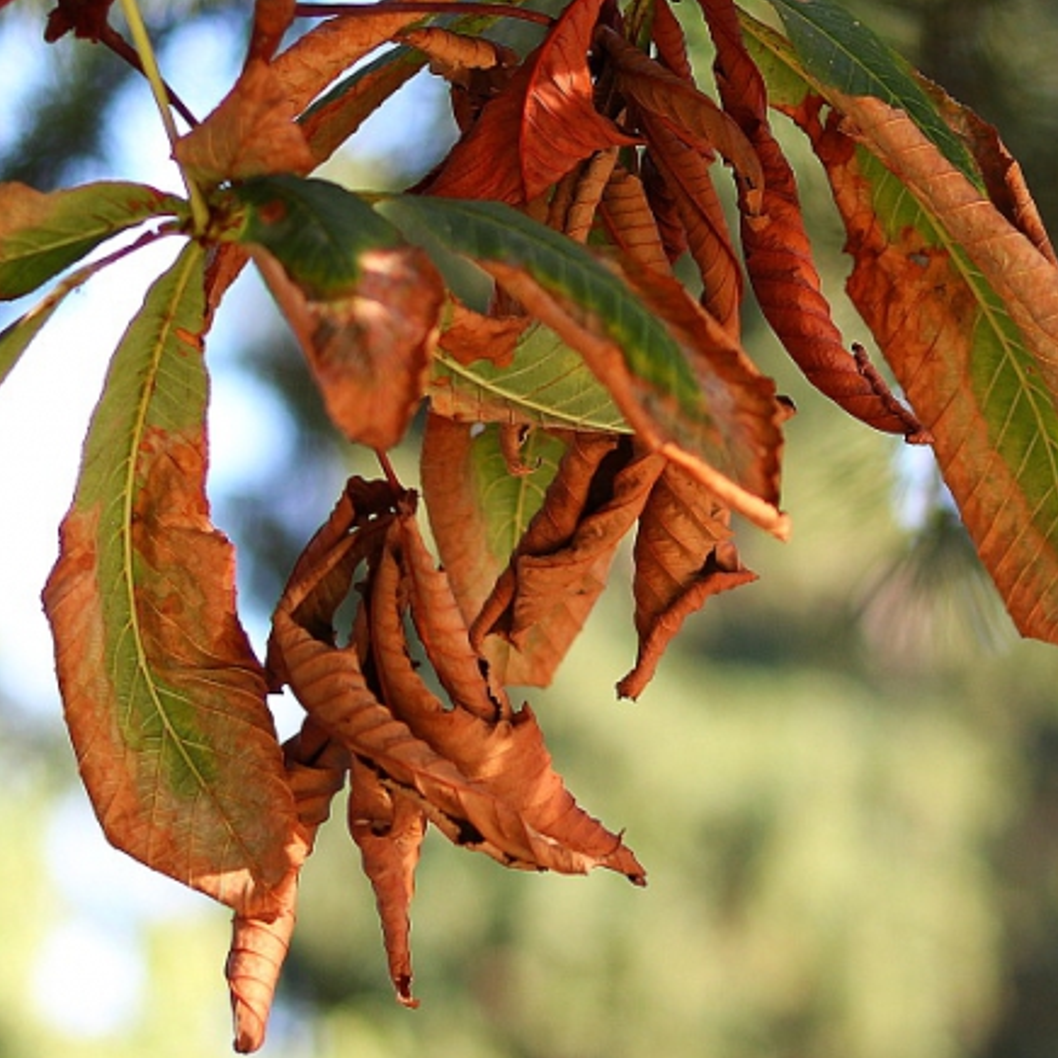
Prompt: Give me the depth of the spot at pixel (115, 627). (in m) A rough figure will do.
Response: 0.71m

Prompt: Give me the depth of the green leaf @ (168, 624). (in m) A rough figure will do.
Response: 0.71m

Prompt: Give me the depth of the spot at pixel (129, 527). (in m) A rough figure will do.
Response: 0.71m

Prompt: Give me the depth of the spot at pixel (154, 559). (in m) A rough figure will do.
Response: 0.71m

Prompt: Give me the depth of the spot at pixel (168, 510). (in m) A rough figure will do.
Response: 0.71m

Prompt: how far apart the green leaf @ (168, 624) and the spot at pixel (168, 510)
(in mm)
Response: 27mm

